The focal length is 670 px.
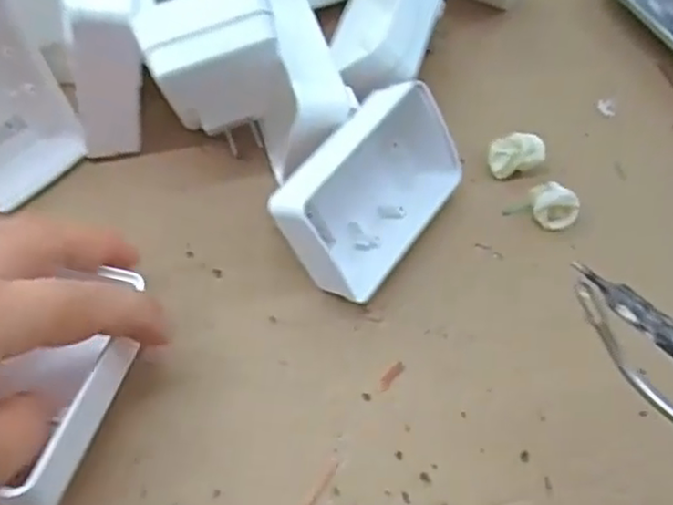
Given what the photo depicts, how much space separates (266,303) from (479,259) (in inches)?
3.95

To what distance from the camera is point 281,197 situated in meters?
0.273

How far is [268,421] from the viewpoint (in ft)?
0.875

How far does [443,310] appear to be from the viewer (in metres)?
0.298

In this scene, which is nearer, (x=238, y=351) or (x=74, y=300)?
(x=74, y=300)

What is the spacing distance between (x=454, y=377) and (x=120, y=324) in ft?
0.452

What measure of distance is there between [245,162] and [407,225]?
89 mm

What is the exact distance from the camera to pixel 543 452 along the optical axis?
267 millimetres

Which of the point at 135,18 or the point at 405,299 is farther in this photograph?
the point at 405,299

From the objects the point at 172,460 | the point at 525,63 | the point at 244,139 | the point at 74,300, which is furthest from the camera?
the point at 525,63

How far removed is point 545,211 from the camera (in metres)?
0.318

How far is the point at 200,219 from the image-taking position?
0.317 metres

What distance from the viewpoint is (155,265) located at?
0.984 feet

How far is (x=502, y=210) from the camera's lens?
326 mm

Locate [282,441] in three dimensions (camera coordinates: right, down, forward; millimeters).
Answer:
(-21, 74, 263)

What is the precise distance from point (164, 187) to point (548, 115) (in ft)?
0.675

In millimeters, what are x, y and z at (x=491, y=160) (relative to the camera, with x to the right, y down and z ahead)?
(77, -45, 334)

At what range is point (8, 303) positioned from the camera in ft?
0.636

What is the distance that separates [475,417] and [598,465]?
5.1 cm

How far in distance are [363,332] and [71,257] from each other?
12.1 centimetres

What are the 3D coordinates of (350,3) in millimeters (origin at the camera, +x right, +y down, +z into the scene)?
(8, -138, 374)

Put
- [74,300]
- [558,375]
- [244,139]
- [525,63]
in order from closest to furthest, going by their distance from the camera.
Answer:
[74,300], [558,375], [244,139], [525,63]

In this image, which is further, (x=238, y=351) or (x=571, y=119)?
(x=571, y=119)
